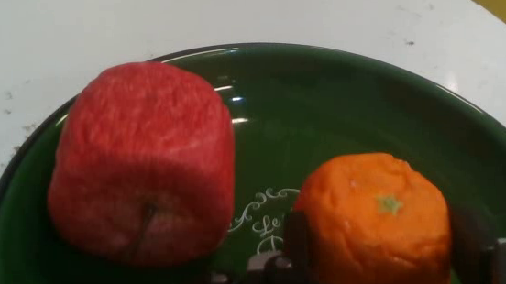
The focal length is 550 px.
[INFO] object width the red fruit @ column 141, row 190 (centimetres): 6.0
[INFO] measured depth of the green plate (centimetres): 28.9
